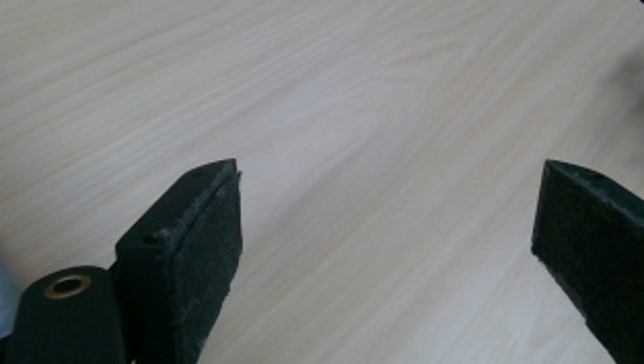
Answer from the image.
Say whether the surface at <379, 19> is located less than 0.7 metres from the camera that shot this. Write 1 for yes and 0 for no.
1
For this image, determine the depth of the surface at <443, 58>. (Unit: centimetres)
Around 33.5 centimetres.
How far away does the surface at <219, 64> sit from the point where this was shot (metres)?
Depth: 0.293 metres.
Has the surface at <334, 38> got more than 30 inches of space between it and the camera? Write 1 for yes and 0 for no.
0
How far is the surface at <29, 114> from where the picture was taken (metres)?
Looks like 0.259 metres.
